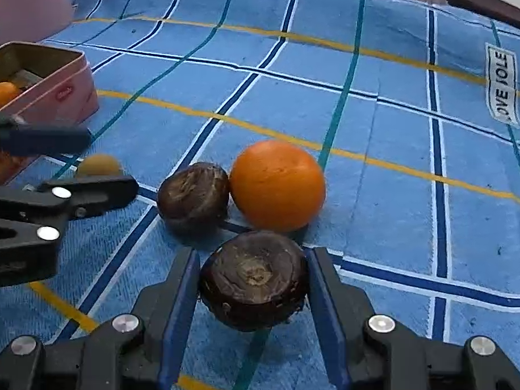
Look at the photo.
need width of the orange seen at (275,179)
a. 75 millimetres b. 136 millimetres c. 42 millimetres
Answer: c. 42 millimetres
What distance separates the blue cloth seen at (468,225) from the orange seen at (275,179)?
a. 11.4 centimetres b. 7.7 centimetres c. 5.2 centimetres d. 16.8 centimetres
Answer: a. 11.4 centimetres
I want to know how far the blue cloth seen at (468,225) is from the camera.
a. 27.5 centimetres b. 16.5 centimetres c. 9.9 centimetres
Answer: b. 16.5 centimetres
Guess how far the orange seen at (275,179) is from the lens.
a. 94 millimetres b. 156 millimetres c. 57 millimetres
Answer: b. 156 millimetres
